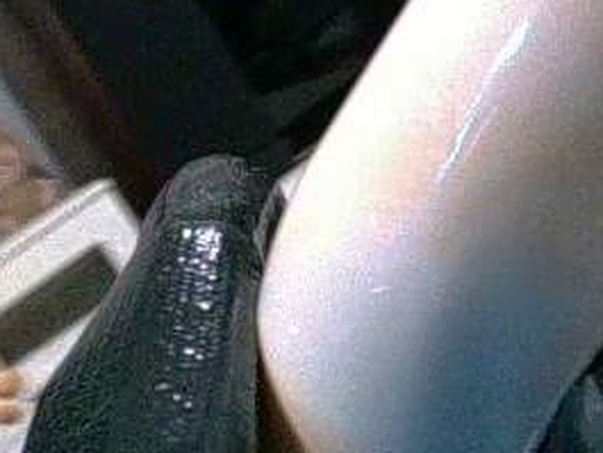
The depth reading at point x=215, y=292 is 6.7 cm.
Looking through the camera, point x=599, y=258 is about 6.0 cm away.
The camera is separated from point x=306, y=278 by 6.7 cm.
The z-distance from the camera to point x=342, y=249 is 6.5 cm.
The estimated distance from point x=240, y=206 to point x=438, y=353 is 2.2 cm.
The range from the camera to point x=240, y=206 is 7.6 cm.
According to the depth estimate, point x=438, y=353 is 6.2 cm from the camera.
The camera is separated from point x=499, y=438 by 6.4 cm.
